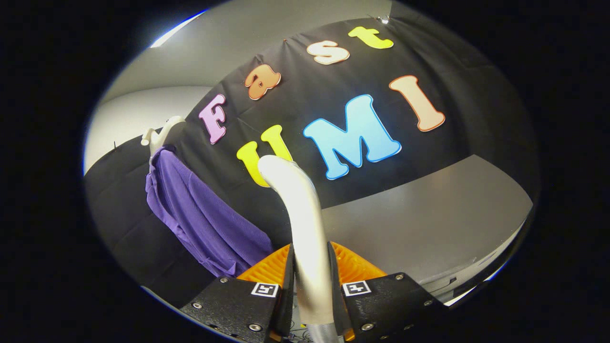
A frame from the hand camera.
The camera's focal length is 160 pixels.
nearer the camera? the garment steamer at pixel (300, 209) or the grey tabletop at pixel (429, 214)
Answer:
garment steamer
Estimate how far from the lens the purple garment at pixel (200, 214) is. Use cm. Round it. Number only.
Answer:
26
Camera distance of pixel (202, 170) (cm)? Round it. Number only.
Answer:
94
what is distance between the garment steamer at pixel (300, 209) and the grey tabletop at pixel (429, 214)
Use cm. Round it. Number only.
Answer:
30
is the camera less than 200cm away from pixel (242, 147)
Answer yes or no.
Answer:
yes
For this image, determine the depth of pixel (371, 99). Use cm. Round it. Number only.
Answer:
53
